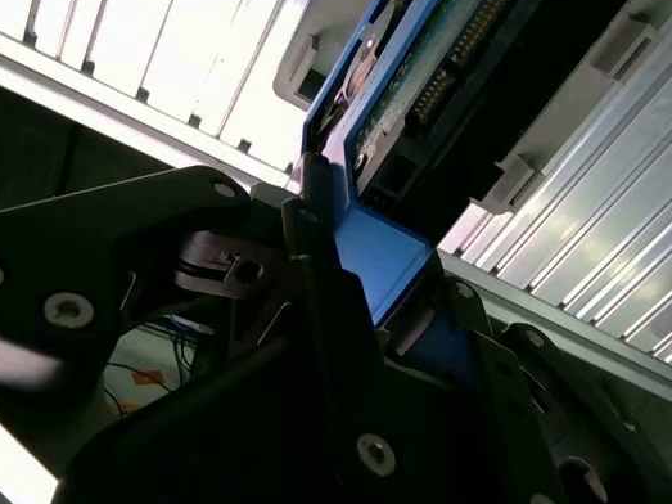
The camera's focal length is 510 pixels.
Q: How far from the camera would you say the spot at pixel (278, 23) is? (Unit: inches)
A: 13 inches
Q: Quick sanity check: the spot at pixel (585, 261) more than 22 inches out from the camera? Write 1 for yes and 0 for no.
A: 0
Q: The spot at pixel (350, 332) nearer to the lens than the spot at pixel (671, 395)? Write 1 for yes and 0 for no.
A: 1
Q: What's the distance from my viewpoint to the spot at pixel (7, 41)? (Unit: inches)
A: 13 inches
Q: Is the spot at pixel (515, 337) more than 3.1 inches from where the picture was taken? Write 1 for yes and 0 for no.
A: 1
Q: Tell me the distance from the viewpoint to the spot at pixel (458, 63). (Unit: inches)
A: 5 inches
